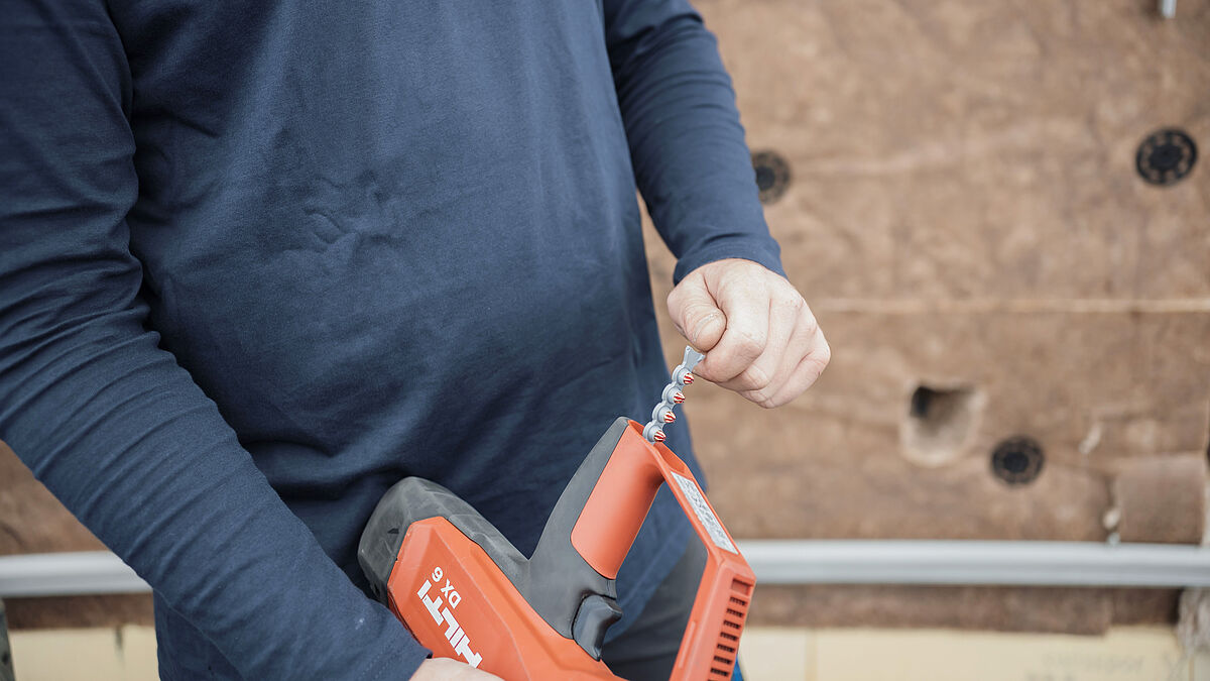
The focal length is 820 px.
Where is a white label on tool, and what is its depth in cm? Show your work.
Location: (704, 514)
Edges: (674, 473), (733, 553)
Span in the image = sqrt((733 - 674)^2 + (553 - 473)^2) = 99 px
True span ≈ 6.1 cm
Distance = focal length * true span / span in the image = 820 * 6.1 / 99 = 50.5 cm
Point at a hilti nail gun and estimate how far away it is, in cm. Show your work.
Location: (564, 566)
Edges: (371, 584), (731, 544)
Span in the image = sqrt((731 - 371)^2 + (584 - 544)^2) = 362 px
True span ≈ 22.4 cm
Distance = focal length * true span / span in the image = 820 * 22.4 / 362 = 50.7 cm
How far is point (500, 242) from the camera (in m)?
0.52
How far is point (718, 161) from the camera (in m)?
0.63
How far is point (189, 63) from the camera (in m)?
0.44
